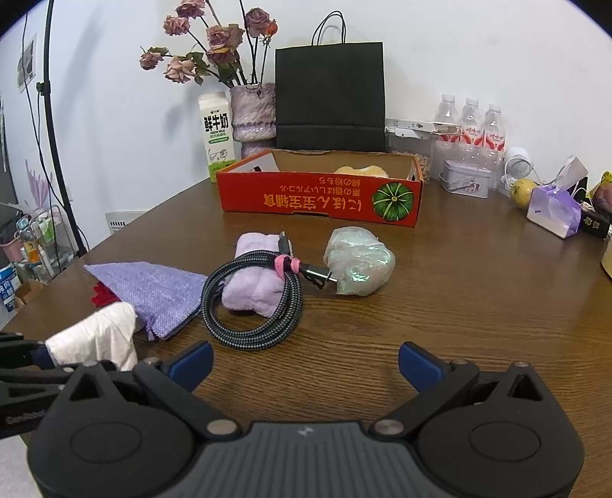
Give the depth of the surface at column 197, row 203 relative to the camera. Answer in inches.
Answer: Its depth is about 21 inches.
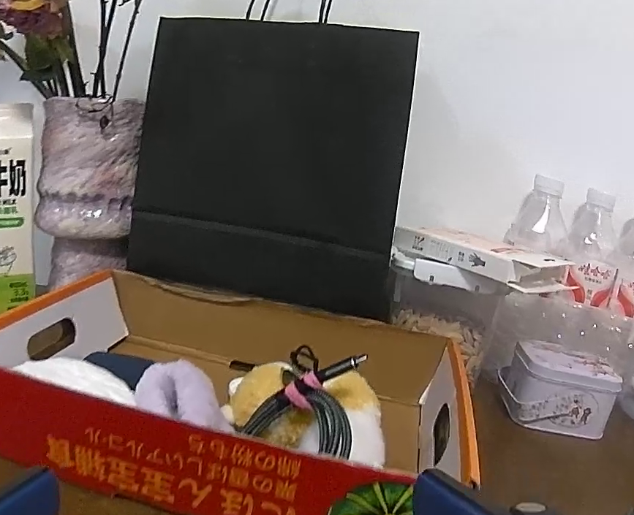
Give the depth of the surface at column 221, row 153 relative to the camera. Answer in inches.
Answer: Its depth is about 19 inches.
